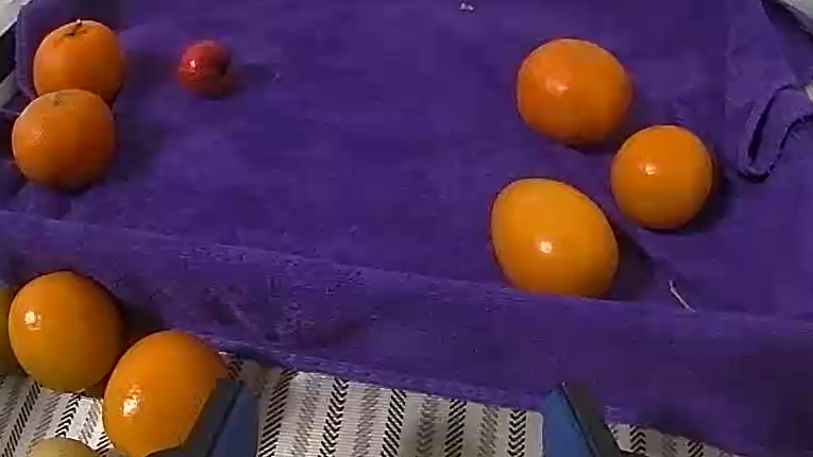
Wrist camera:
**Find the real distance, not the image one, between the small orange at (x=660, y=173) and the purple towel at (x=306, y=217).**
110 mm

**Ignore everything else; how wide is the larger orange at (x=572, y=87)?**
39 mm

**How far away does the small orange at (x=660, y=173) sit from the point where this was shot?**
180 mm

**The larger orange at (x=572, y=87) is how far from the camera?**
205 mm

